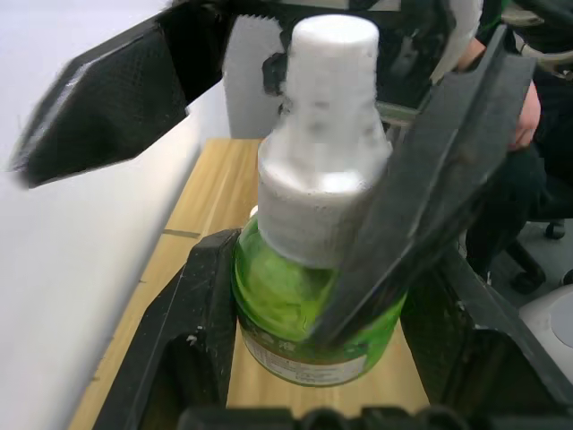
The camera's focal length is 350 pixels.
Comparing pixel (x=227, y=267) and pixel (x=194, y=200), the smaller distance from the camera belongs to pixel (x=227, y=267).
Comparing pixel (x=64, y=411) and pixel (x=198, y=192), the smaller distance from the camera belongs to pixel (x=64, y=411).
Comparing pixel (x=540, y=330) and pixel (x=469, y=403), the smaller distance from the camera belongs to pixel (x=469, y=403).
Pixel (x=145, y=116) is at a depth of 3.3 inches.
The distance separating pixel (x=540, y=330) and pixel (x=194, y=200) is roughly 15.8 inches.
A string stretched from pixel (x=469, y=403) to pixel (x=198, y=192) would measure 17.4 inches.
